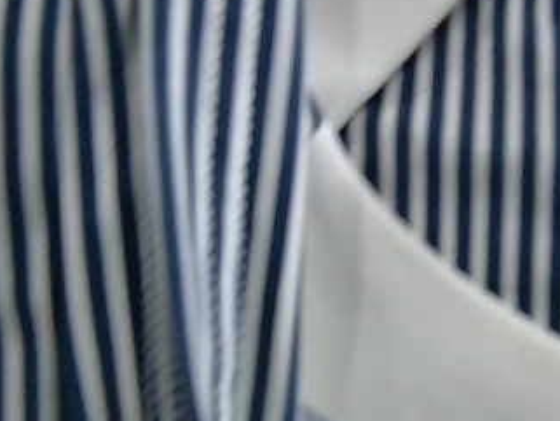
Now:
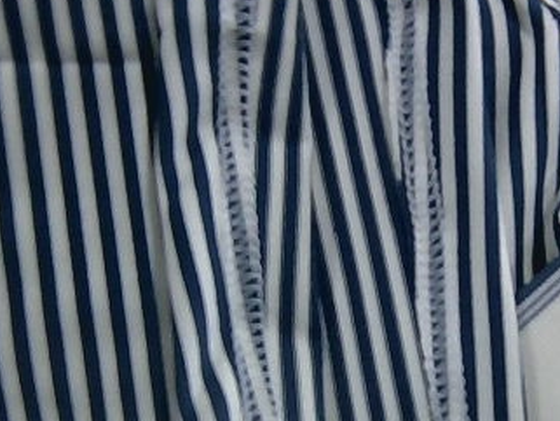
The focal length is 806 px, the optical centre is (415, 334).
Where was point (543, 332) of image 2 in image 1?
out of view
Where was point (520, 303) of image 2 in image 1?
out of view
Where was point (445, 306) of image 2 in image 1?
out of view
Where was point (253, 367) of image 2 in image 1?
out of view
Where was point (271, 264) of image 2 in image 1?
out of view
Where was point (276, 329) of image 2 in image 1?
out of view
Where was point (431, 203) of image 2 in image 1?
out of view
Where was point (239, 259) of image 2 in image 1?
out of view
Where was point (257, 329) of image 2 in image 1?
out of view
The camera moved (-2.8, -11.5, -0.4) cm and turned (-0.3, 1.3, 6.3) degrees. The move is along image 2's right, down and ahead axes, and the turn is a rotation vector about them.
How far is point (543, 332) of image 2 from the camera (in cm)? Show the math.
Match in image 1: out of view, so can't triangulate
Estimated depth: about 16.7 cm
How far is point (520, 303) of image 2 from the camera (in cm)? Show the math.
Match in image 1: out of view, so can't triangulate
Estimated depth: about 16.8 cm
